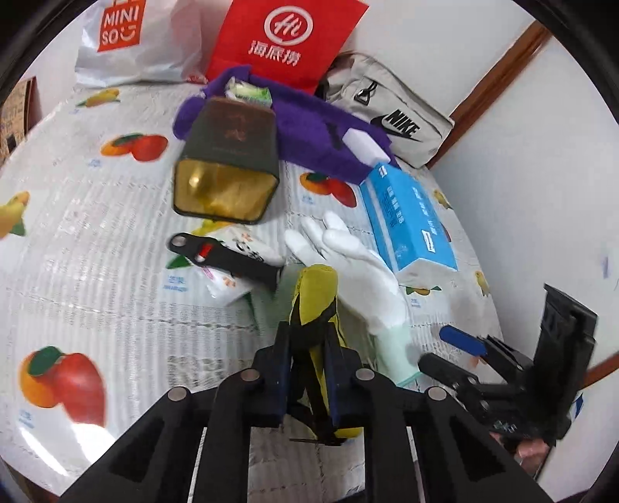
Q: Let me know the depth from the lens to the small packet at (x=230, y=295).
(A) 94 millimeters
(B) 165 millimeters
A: B
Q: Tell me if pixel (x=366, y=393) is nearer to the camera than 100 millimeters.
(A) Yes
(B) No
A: A
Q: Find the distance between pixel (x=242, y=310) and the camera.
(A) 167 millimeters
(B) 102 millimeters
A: A
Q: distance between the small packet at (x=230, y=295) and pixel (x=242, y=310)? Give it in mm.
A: 15 millimeters
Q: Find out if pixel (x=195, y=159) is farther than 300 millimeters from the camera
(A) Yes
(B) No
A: B
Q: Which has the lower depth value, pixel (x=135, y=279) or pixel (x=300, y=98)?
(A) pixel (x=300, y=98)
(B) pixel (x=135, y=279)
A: B
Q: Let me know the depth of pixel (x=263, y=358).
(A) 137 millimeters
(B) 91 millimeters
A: B
